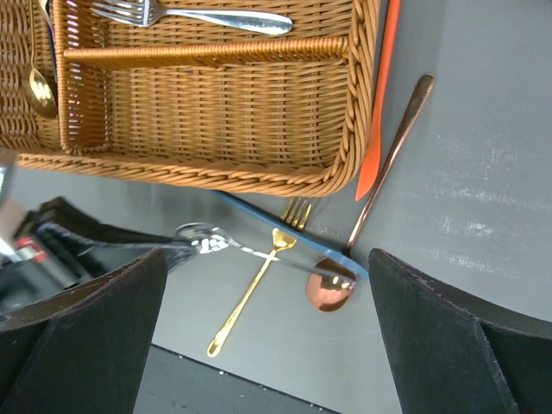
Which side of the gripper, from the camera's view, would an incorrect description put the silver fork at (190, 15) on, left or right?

Right

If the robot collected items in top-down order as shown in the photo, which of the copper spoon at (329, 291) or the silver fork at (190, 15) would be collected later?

The copper spoon

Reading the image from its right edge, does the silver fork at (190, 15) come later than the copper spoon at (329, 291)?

Yes

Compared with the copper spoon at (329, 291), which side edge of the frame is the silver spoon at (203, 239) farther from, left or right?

Right

